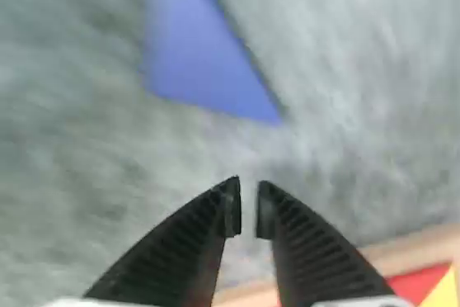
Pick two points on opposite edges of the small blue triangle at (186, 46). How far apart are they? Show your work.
Physical size ≈ 3.4 cm
Edge pixels: (146, 71), (227, 21)
Size in pixels = sqrt((227 - 146)^2 + (71 - 21)^2) = 95 px
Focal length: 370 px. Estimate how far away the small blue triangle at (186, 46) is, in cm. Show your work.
Depth = focal length * physical size / size in pixels = 370 * 3.4 / 95 = 13.2 cm
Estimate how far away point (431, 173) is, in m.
0.16
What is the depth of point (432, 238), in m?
0.16
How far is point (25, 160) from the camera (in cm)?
14.2
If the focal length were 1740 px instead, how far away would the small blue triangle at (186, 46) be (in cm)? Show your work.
Depth = focal length * physical size / size in pixels = 1740 * 3.4 / 95 = 62.3 cm
